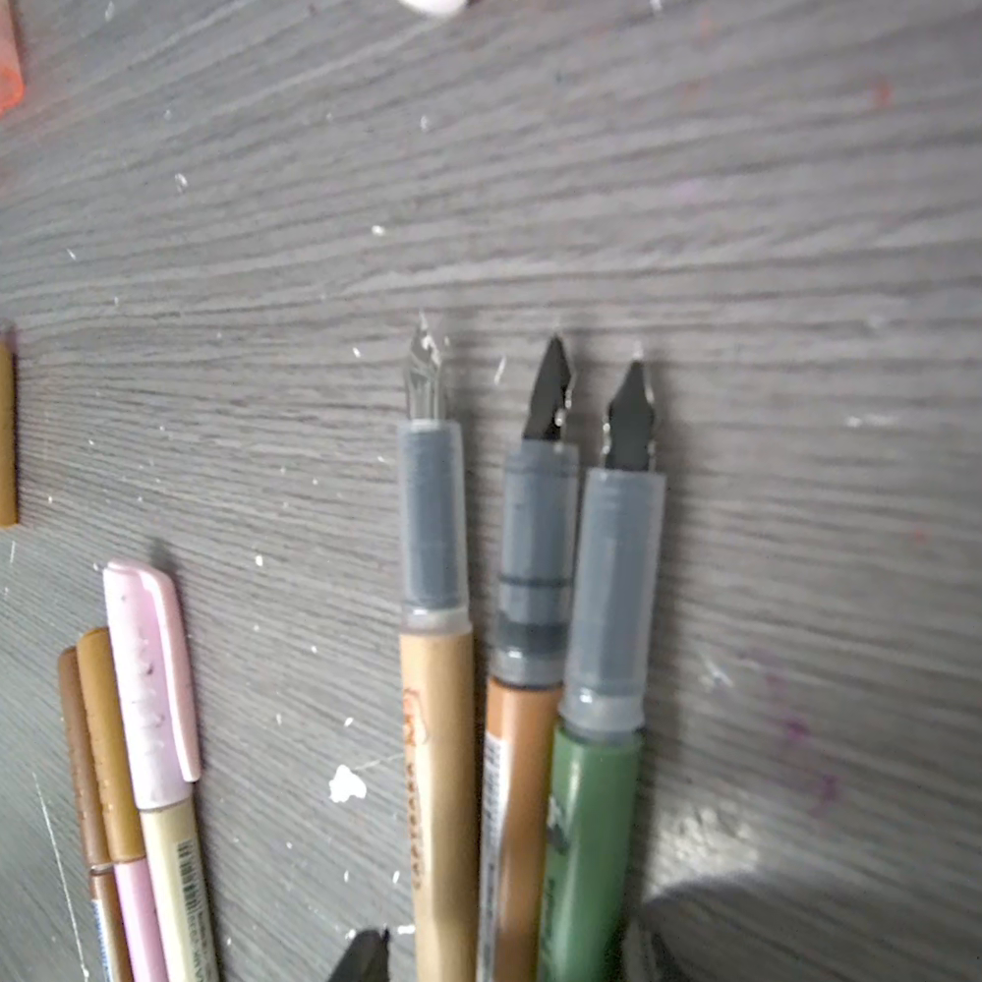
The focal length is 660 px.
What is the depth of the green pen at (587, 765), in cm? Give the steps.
Real size ≈ 1.2 cm
Opposite edges: (552, 761), (638, 771)
Apparent size = √((638 - 552)² + (771 - 761)²) = 87 px
Distance from the camera = focal length · real size / apparent size = 660 · 1.2 / 87 = 9.1 cm
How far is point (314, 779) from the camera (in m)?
0.138
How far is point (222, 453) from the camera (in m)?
0.148
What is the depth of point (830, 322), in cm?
7.4
